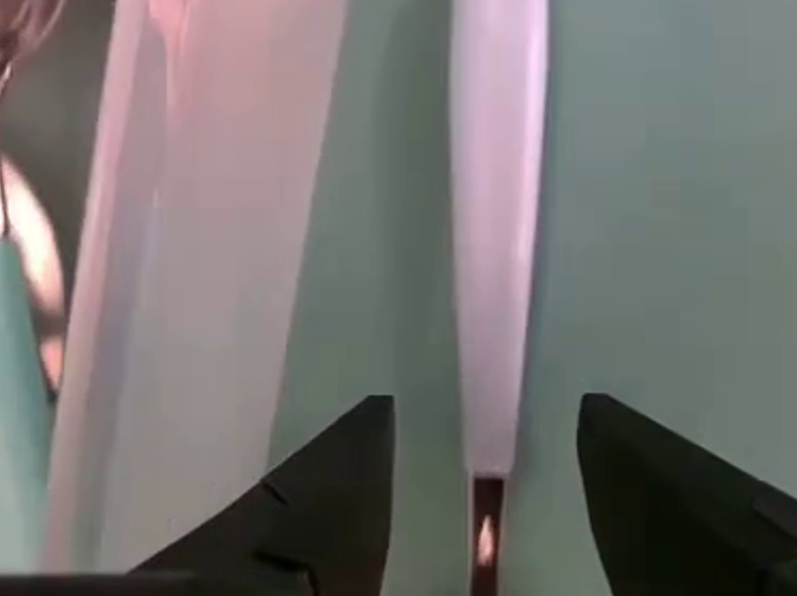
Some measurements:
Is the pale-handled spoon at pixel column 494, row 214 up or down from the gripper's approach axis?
up

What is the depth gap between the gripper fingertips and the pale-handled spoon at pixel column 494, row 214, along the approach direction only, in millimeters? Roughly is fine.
about 11 millimeters

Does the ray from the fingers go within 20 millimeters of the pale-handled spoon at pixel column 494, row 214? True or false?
false

